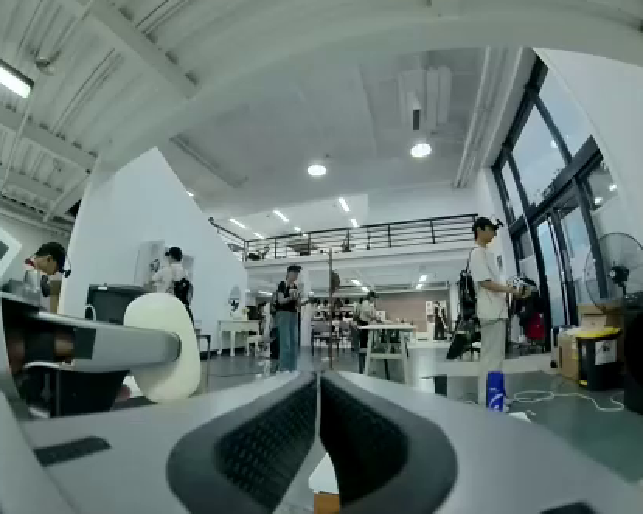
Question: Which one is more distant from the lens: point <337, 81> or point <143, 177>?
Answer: point <337, 81>

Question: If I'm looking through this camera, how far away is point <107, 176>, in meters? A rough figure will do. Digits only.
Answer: 2.1

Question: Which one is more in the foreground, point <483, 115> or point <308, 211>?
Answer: point <483, 115>

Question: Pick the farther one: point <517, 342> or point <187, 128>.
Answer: point <517, 342>

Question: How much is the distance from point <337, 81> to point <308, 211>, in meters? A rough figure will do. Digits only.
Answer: 4.6

